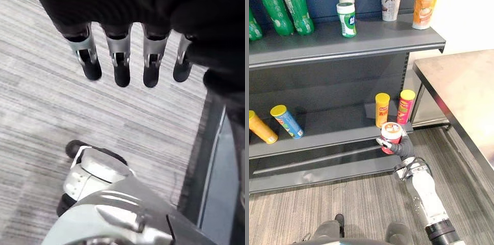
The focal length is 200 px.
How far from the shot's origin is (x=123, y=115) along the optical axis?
0.64 metres

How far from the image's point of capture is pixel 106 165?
12.46 inches

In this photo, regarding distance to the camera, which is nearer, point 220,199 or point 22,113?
point 220,199

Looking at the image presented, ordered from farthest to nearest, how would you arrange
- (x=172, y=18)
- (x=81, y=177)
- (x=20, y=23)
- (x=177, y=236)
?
(x=20, y=23) > (x=81, y=177) > (x=177, y=236) > (x=172, y=18)

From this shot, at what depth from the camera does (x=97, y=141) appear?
60.7 cm

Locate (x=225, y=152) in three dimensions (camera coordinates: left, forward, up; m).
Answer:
(-0.302, 0.552, -0.086)

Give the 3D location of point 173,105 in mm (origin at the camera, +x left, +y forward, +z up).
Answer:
(-181, 689, 61)

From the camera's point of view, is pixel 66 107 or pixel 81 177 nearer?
pixel 81 177

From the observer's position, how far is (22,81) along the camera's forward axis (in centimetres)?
58.8

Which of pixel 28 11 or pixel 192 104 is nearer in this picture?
pixel 28 11

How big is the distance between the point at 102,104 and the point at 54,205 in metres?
0.32

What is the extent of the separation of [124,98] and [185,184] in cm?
35.2

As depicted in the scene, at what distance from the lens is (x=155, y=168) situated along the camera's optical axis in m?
0.64

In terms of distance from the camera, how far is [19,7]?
2.031 feet

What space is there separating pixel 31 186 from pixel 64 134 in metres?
0.16

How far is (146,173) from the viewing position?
0.63 meters

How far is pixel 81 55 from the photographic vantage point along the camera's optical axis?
0.15m

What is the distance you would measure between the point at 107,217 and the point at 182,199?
57.1 centimetres

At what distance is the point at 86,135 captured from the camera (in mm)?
601

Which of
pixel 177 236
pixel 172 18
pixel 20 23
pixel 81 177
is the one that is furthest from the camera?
pixel 20 23

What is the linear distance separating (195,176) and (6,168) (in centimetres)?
54.5

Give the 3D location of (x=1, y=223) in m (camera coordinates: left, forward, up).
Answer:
(0.299, 0.524, -0.252)

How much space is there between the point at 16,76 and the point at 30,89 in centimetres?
4.8
